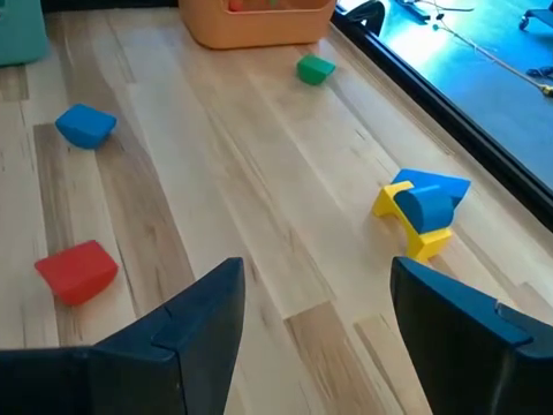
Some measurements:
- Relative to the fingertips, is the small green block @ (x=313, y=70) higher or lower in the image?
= higher
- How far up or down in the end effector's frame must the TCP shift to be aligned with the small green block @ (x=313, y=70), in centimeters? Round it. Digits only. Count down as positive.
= -5
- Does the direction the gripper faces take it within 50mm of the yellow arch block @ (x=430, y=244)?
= no
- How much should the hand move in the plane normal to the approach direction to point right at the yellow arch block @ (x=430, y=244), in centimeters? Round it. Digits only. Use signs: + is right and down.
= [10, 7]
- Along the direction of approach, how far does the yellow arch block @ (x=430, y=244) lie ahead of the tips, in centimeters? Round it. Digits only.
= 16
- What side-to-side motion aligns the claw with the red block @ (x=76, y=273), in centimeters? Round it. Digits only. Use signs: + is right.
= -14
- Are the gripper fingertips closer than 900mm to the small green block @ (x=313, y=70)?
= yes
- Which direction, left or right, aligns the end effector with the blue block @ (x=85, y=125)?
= left
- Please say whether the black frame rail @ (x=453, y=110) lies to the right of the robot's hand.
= yes
